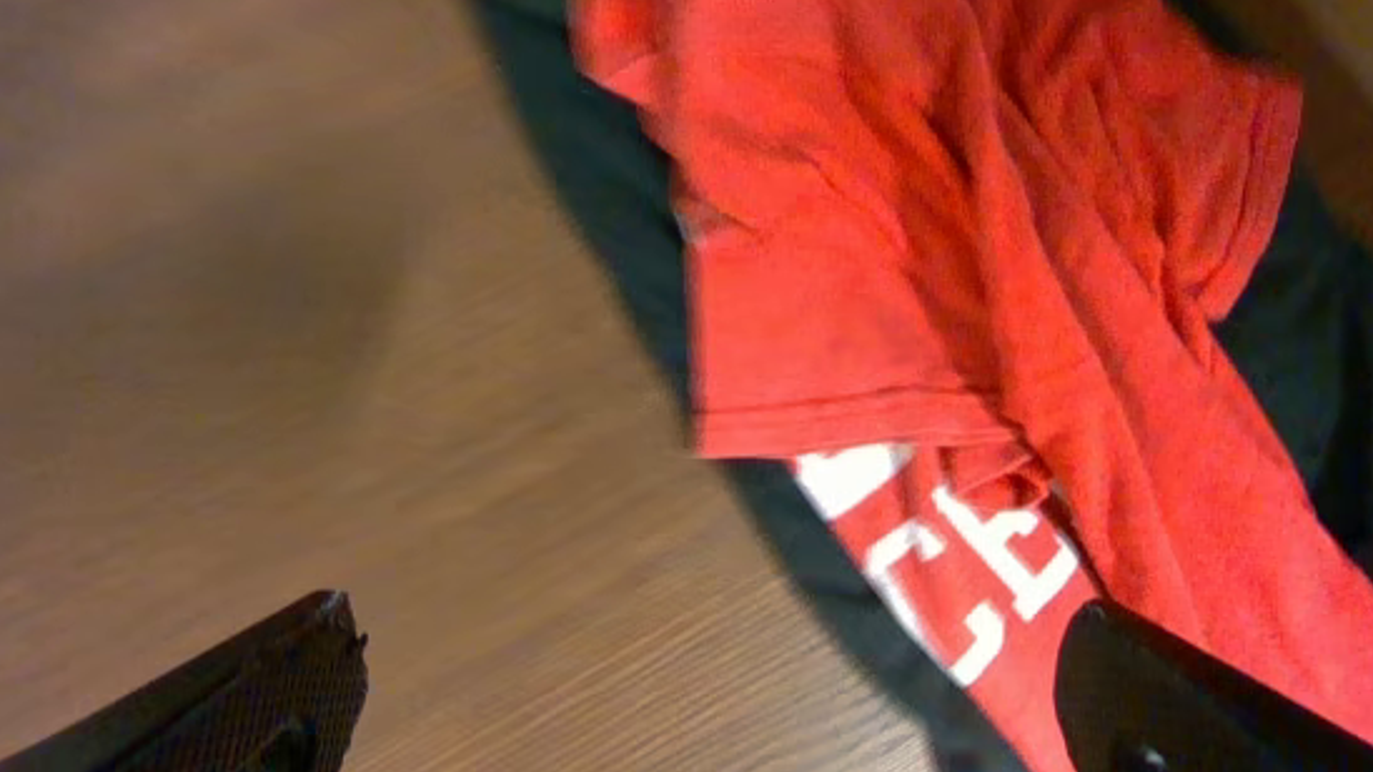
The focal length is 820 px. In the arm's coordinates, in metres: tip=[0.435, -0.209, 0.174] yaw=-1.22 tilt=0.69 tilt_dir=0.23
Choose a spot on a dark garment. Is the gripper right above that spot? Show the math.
Dark garment: pixel (544, 68)
Spot straight below the gripper: (657, 583)
Gap right in the image ≈ -0.047 m
Gap up in the image ≈ 0.186 m
Image right, in the arm's axes = (cos(yaw), sin(yaw)) = (cos(-1.22), sin(-1.22)) = (0.344, -0.939)
Image up, in the arm's axes = (-sin(yaw), cos(yaw)) = (0.939, 0.344)
Move = gap right * image right + gap up * image up = -0.047 * (0.344, -0.939) + 0.186 * (0.939, 0.344) = (0.158, 0.108) m
Goal = tip + move = (0.435, -0.209) + (0.158, 0.108) = (0.593, -0.101) m
Length of the move = sqrt(0.158^2 + 0.108^2) = 0.191 m
Lined up (within 0.02 m)? 0.191 >= 0.02, so no
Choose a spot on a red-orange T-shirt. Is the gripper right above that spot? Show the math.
Red-orange T-shirt: pixel (968, 221)
Spot straight below the gripper: (657, 583)
Gap right in the image ≈ 0.108 m
Gap up in the image ≈ 0.126 m
Image right, in the arm's axes = (cos(yaw), sin(yaw)) = (cos(-1.22), sin(-1.22)) = (0.344, -0.939)
Image up, in the arm's axes = (-sin(yaw), cos(yaw)) = (0.939, 0.344)
Move = gap right * image right + gap up * image up = 0.108 * (0.344, -0.939) + 0.126 * (0.939, 0.344) = (0.155, -0.058) m
Goal = tip + move = (0.435, -0.209) + (0.155, -0.058) = (0.590, -0.267) m
Length of the move = sqrt(0.155^2 + (-0.058)^2) = 0.165 m
Lined up (within 0.02 m)? 0.165 >= 0.02, so no
